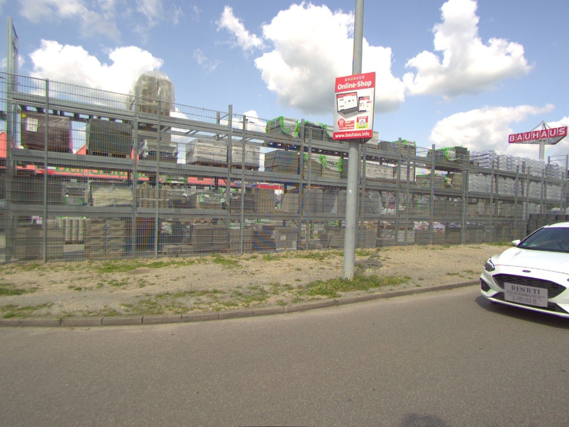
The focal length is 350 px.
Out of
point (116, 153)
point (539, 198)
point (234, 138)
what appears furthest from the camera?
point (539, 198)

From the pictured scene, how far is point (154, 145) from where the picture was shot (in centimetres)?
966

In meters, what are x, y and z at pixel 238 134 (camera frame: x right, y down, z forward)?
(-1.42, -2.30, 10.60)

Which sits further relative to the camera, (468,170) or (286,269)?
(468,170)

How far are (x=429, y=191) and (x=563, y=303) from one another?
10.8 meters

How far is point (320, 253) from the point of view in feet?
36.2

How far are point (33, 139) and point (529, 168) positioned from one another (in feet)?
75.9

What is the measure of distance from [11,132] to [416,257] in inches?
464

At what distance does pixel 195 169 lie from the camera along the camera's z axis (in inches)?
407

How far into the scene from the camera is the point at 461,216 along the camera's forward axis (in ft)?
55.3

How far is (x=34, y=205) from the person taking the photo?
324 inches

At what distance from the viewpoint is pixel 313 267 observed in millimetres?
8699

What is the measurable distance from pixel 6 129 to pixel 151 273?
4896 millimetres

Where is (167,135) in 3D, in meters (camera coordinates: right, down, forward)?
(-3.16, -2.02, 9.35)

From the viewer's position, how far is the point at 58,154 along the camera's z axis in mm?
8465

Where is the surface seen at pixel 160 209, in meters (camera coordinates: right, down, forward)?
(-3.51, -0.11, 9.76)

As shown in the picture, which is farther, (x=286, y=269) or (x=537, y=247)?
(x=286, y=269)

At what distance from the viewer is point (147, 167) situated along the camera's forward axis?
9.66 meters

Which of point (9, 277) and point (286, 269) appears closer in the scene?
point (9, 277)

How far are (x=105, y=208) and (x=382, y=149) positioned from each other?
10300mm

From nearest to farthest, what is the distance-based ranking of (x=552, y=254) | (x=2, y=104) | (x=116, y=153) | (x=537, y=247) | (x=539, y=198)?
1. (x=552, y=254)
2. (x=537, y=247)
3. (x=2, y=104)
4. (x=116, y=153)
5. (x=539, y=198)

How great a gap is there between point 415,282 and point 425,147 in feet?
31.3

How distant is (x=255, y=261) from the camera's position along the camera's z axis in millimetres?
9217
